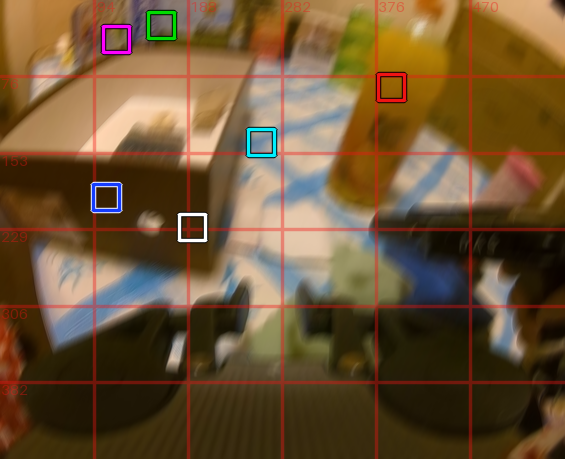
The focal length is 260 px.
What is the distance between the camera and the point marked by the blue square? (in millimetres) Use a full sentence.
The distance between the camera and the point marked by the blue square comes out to 157 millimetres.
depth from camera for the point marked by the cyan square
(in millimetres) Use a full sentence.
In camera coordinates, the point marked by the cyan square has a depth of 392 millimetres.
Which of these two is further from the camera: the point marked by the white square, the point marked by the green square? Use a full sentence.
Comparing the point marked by the white square with the point marked by the green square, the object at greater depth is the point marked by the green square.
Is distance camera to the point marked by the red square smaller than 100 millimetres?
no
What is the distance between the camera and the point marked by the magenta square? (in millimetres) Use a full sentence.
The distance between the lens and the point marked by the magenta square is 556 millimetres.
